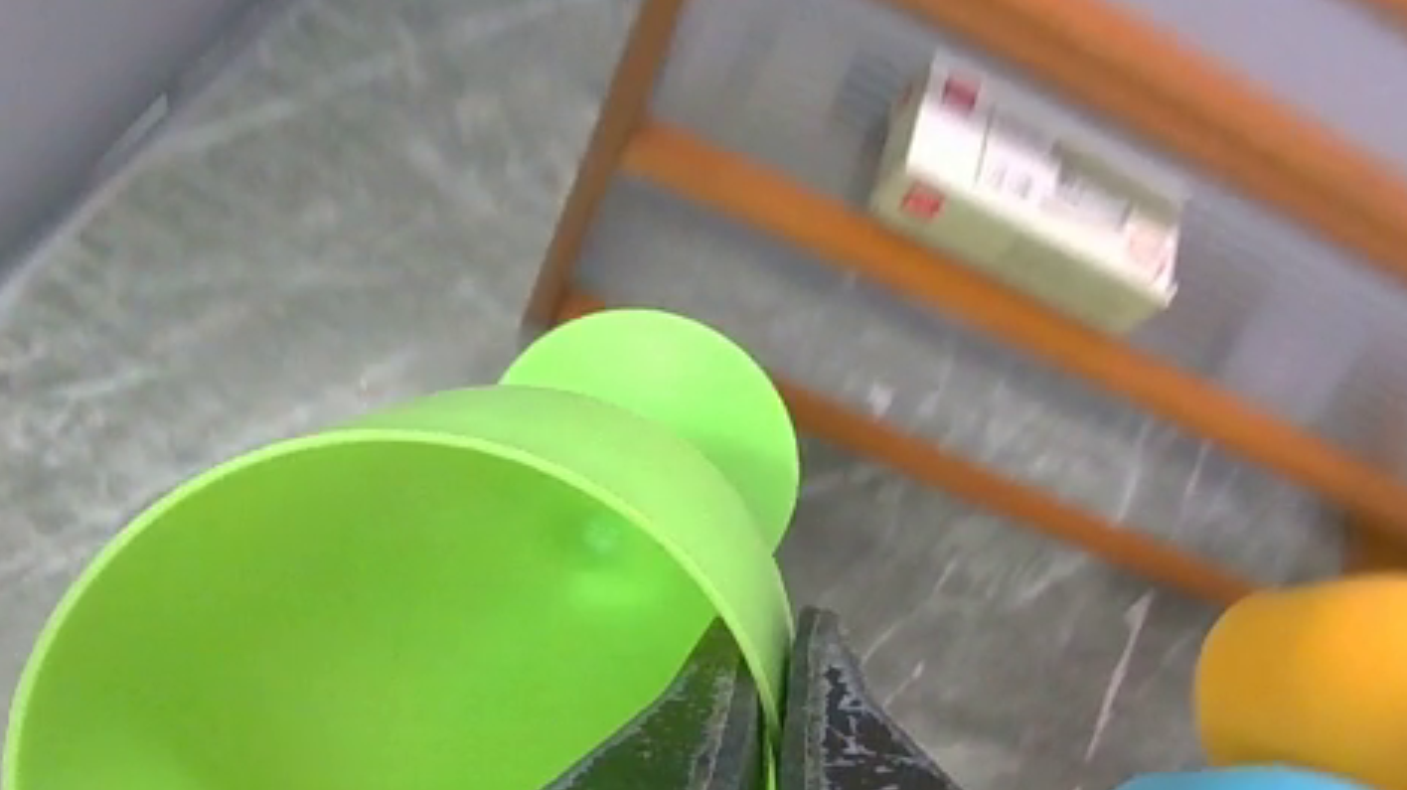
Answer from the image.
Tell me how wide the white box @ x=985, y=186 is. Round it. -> I'd put it at 6 cm.
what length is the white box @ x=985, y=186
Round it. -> Maybe 12 cm.
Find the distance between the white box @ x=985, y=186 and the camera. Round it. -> Somewhere near 41 cm.
